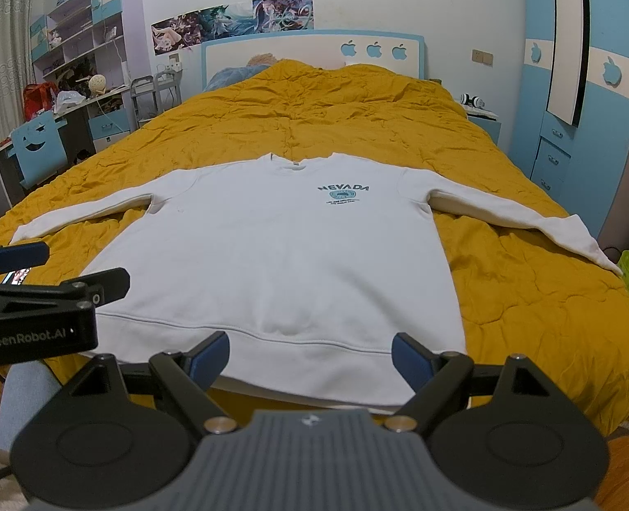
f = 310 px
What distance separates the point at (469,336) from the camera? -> 0.270 m.
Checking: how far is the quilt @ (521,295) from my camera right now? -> 0.315 m.
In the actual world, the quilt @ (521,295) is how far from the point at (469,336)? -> 0.115 m.
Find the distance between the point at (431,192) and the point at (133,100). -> 2.182 m.
